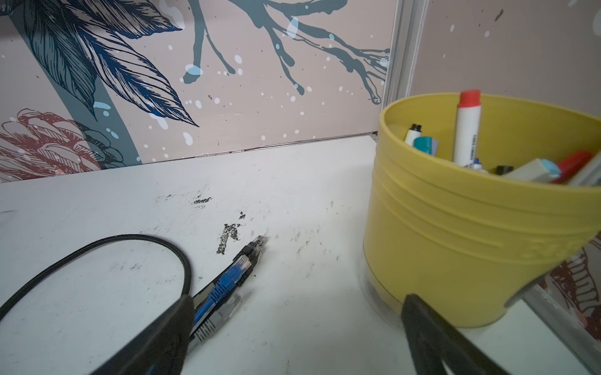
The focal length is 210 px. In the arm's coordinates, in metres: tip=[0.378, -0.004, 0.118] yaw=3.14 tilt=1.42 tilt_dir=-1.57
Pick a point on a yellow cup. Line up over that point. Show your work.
Yellow cup: at (455, 243)
Going straight down, the gripper lands: below the image
Gap right in the image ≈ 0.080 m
Gap up in the image ≈ 0.022 m
Image right, in the arm's axes = (cos(yaw), sin(yaw)) = (cos(3.14), sin(3.14)) = (-1.000, 0.002)
Image up, in the arm's axes = (-sin(yaw), cos(yaw)) = (-0.002, -1.000)
Move = gap right × image right + gap up × image up = 0.080 × (-1.000, 0.002) + 0.022 × (-0.002, -1.000) = (-0.080, -0.022) m
New position = tip + move = (0.378, -0.004) + (-0.080, -0.022) = (0.298, -0.026) m
Length of the move = √((-0.080)² + (-0.022)²) = 0.083 m
Already lined up (within 0.02 m)? 0.083 ≥ 0.02, so no
